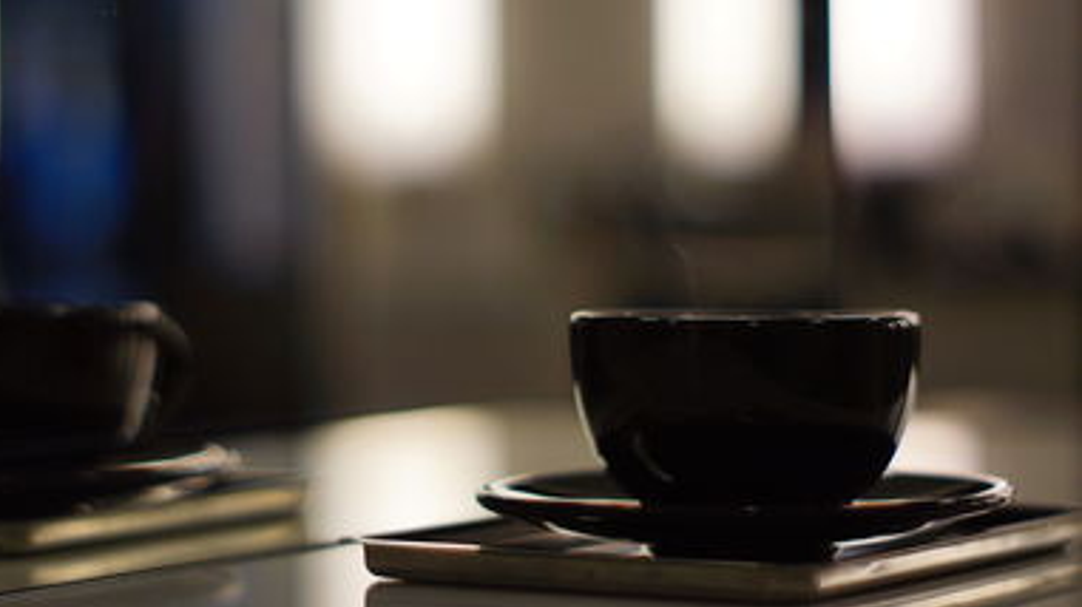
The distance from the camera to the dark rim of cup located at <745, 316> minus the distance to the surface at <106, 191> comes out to -20.6 cm.
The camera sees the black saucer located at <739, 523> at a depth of 87.5 cm.
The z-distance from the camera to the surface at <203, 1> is 121.5 cm.
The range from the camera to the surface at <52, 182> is 107.7 cm.
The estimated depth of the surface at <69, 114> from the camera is 108.6 cm.
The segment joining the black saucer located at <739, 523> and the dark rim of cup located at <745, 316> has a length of 7.3 cm.
